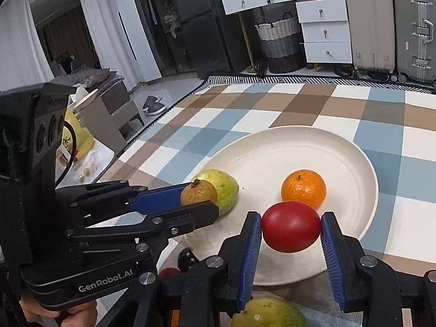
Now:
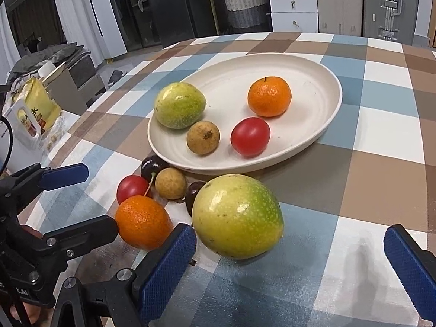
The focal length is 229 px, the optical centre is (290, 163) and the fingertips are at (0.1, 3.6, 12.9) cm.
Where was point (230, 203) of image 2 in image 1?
out of view
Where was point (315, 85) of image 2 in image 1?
[350, 170]
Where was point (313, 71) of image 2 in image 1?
[349, 152]
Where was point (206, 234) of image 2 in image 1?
out of view
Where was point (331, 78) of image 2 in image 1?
[367, 164]
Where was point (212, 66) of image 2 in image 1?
[244, 138]
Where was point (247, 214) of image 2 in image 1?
out of view
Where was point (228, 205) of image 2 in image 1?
out of view
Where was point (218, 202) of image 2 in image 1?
out of view
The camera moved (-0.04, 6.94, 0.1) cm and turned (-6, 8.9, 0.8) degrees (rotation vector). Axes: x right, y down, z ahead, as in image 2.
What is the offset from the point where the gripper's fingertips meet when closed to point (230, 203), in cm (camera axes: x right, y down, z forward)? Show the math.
Match in image 1: out of view, so can't triangulate
Depth by eye: about 11.2 cm
Right of the camera = (x - centre x) * depth / focal length = (230 - 290) * 11.2 / 229 = -2.9 cm
Down from the camera = (y - centre y) * depth / focal length = (203 - 163) * 11.2 / 229 = 2.0 cm
Offset = (right, down, depth) - fingertips = (-2.9, 2.0, 11.2) - (0.1, 3.6, 12.9) = (-3.0, -1.6, -1.7) cm
Between the fingers? no
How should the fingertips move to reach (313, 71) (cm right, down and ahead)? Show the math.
Match in image 1: (349, 152)
Lens distortion: too large to triangulate
Depth by eye: about 25.2 cm
Right of the camera: about 2.7 cm
Down from the camera: about -10.8 cm
Offset = (right, down, depth) - fingertips = (2.7, -10.8, 25.2) - (0.1, 3.6, 12.9) = (2.6, -14.4, 12.3) cm
Between the fingers? no
